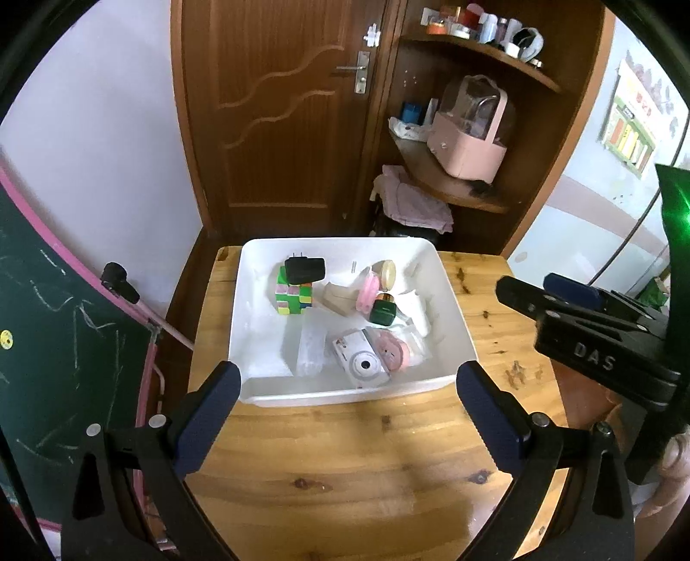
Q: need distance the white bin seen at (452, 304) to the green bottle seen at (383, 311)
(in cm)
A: 10.6
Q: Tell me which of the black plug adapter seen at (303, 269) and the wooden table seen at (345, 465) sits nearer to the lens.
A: wooden table
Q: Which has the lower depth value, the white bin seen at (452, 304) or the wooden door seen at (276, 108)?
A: white bin
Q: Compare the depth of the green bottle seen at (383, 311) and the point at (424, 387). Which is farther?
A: green bottle seen at (383, 311)
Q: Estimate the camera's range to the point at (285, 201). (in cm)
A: 129.1
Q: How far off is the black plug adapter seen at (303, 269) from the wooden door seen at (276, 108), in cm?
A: 91.4
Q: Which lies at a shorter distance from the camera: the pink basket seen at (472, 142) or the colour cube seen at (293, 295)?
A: colour cube
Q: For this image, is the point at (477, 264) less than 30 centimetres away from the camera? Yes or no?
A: no
